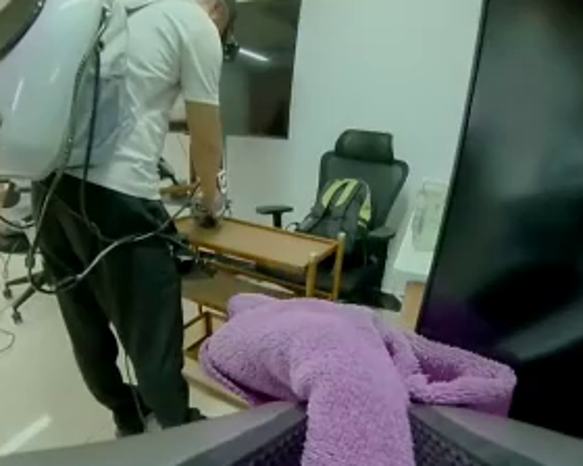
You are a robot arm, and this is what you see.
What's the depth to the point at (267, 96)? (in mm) 1461 mm
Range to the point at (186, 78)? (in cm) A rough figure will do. 70 cm
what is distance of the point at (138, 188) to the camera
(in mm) 687 mm
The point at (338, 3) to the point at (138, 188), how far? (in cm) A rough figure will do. 155 cm
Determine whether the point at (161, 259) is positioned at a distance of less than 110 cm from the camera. Yes
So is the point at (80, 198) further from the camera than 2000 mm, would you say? No
